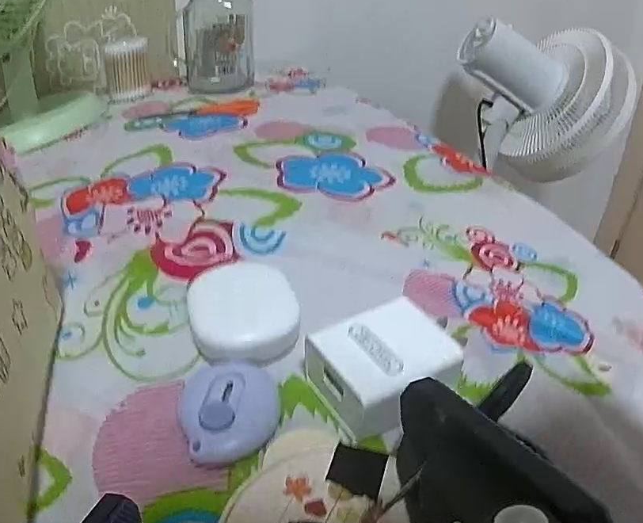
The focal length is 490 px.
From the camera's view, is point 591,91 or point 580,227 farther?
point 580,227

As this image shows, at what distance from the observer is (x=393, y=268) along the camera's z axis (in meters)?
0.249

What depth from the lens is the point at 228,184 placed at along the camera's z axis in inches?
13.01

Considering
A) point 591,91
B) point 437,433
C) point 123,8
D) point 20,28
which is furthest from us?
point 591,91

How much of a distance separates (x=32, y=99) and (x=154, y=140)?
0.667ft

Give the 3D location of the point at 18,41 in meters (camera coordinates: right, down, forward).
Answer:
(-0.285, -0.227, 0.368)

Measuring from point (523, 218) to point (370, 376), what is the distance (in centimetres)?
20.2

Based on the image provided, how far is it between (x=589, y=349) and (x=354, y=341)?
120 mm

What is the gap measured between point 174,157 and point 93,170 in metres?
0.069

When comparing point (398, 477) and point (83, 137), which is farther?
point (83, 137)

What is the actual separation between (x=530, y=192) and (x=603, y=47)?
502mm

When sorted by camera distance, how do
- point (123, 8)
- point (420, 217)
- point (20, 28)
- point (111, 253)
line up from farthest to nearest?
point (123, 8) > point (20, 28) > point (420, 217) > point (111, 253)

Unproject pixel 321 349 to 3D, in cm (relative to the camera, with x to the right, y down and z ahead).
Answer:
(0.0, 3.1, 16.7)

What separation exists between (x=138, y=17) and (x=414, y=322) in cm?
59.8

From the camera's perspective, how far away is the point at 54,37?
1.726 ft

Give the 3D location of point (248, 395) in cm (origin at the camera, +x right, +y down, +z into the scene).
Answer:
(-2.6, 4.7, 16.7)

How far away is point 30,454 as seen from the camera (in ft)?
0.471

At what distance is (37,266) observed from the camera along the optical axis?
0.191m

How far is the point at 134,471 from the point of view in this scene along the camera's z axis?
150mm

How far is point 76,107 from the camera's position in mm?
475

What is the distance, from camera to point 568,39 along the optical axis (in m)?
0.674

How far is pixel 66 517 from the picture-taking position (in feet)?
0.435

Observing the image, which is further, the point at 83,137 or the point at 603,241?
the point at 603,241
